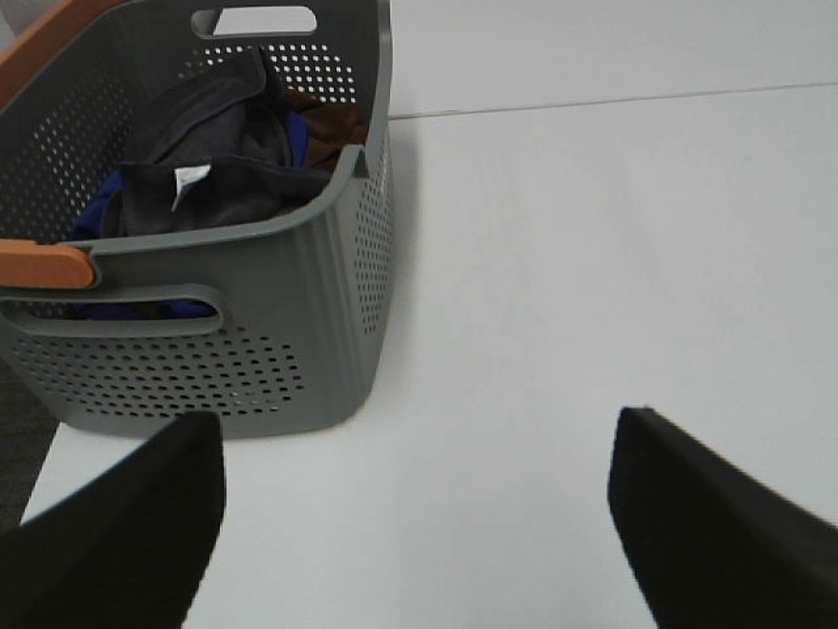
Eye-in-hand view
To be level with the orange grip @ (46, 261), the gripper must still advance 19.1 cm.
When the basket @ (198, 354) and the small white label @ (193, 177) are compared by distance to the fingertips, the closer is the basket.
The left-right offset of the towel @ (221, 182) with respect to the end effector is 13.7 cm to the left.
The forward distance from the fingertips along the gripper's pointing direction to the towel @ (221, 182) is 37.0 cm.
With the gripper as reference, the orange grip @ (46, 261) sits to the left.
